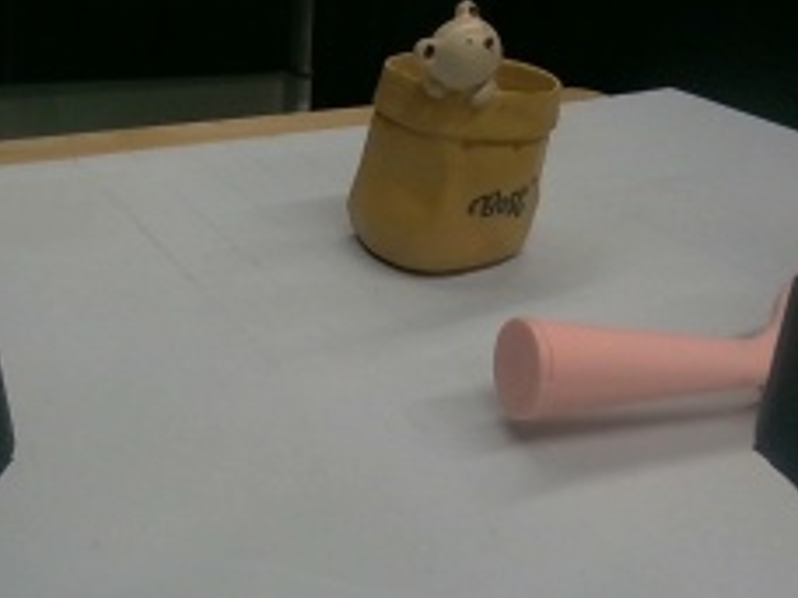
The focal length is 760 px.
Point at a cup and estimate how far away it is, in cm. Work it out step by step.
Position in the image: (453, 176)
Edges: (425, 275), (468, 95)
Span in pixels = sqrt((468 - 425)^2 + (275 - 95)^2) = 185 px
Real span: about 7.3 cm
Depth = focal length * real span / span in pixels = 760 * 7.3 / 185 = 30.0 cm
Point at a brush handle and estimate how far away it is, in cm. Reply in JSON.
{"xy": [628, 365], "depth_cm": 22.3}
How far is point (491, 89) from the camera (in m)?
0.28
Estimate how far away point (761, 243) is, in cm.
38.8
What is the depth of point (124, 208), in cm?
35.4
